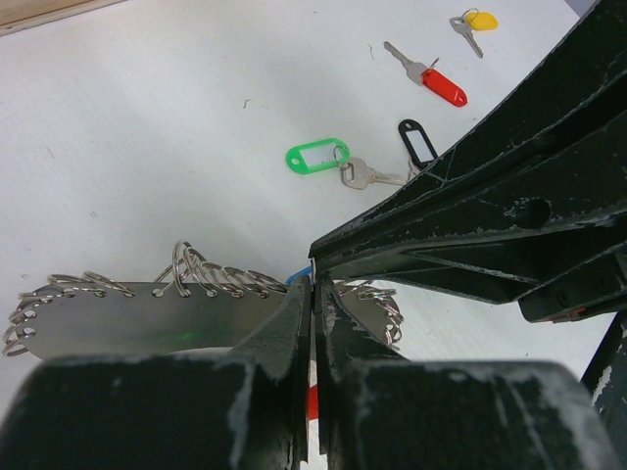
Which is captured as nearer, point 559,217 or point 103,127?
point 559,217

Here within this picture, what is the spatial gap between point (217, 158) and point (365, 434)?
23.3 cm

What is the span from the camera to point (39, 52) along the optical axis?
227 mm

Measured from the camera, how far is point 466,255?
0.428ft

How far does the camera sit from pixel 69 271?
0.191m

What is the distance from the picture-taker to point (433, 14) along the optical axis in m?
0.386

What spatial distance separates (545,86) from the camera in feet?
0.306

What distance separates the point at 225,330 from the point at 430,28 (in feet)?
1.180

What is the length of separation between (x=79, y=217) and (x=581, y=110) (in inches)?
8.71

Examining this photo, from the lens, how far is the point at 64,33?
0.237m

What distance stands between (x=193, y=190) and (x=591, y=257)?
0.652ft

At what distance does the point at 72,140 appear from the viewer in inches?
8.48

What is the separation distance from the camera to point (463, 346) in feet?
0.835

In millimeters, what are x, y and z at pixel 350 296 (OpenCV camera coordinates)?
(12, 24, 149)

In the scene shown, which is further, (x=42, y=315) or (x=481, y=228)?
(x=42, y=315)

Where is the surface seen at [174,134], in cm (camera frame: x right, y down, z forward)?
(-9.1, -6.3, 23.9)

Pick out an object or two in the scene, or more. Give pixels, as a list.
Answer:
- keyring [179,268]

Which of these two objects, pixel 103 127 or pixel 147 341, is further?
pixel 103 127
